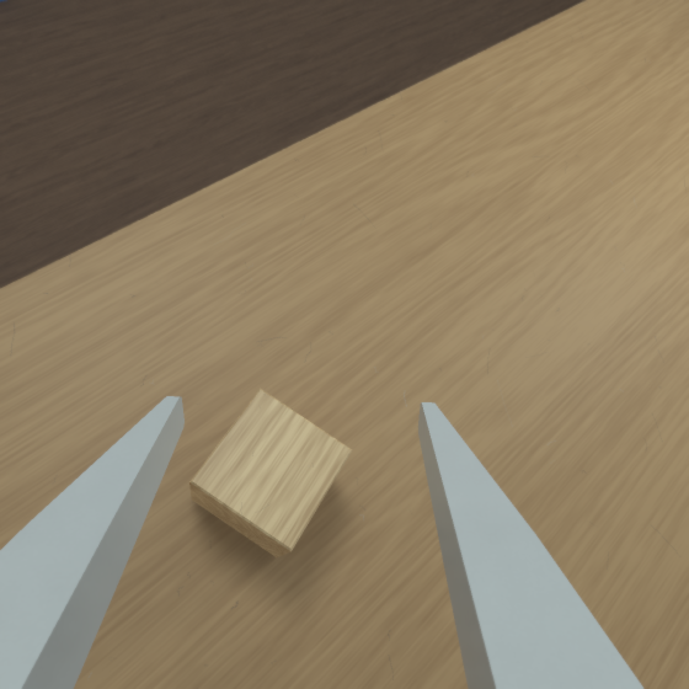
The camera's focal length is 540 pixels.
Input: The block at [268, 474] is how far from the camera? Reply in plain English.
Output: The block at [268, 474] appears at a camera distance of 25.3 centimetres.
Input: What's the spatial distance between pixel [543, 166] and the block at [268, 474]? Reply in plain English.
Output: Measured point to point, pixel [543, 166] and the block at [268, 474] are 36.4 centimetres apart.
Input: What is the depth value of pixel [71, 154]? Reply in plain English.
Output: Pixel [71, 154] is at a depth of 134.6 centimetres.
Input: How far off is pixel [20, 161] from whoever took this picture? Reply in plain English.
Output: By my estimate, pixel [20, 161] is 130.4 centimetres from the camera.
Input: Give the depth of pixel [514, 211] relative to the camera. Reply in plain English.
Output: The estimated depth of pixel [514, 211] from the camera is 43.6 centimetres.
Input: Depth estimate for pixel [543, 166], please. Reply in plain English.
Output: From the viewpoint of this photo, pixel [543, 166] is 46.5 centimetres away.
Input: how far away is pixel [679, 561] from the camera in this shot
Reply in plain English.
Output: The camera is separated from pixel [679, 561] by 34.6 centimetres.
